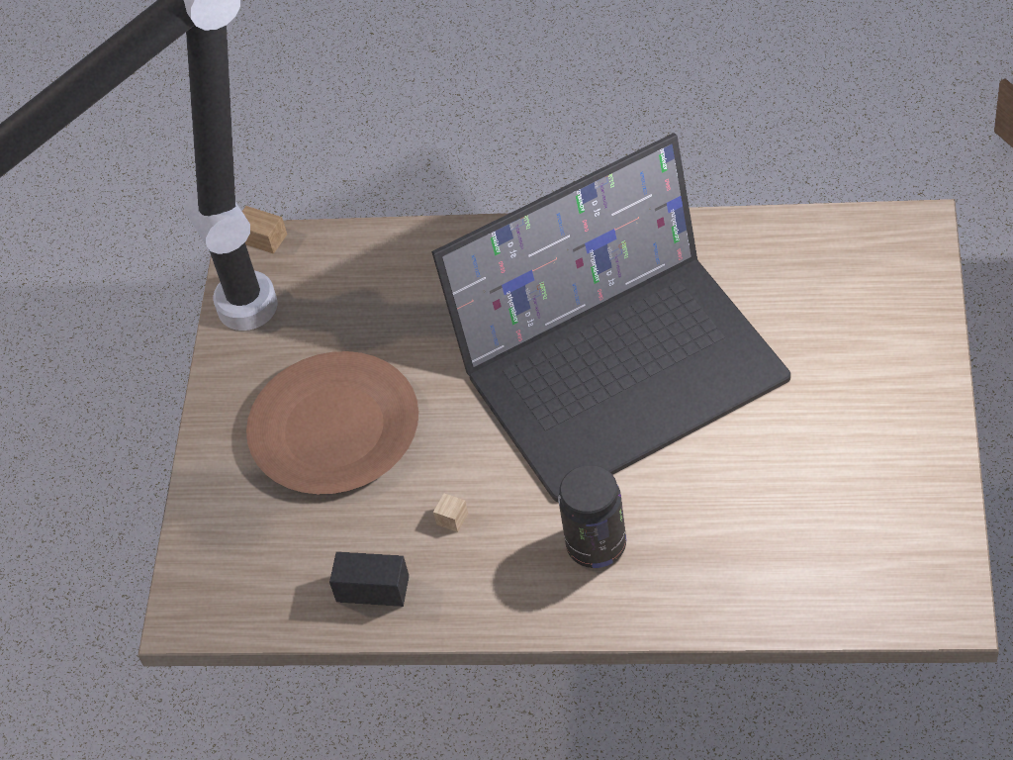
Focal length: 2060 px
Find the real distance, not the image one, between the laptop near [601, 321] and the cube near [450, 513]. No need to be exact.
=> ~1 foot.
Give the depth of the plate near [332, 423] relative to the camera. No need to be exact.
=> ~9 feet.
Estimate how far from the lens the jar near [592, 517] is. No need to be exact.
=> ~8 feet.
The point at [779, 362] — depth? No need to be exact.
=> ~8 feet.
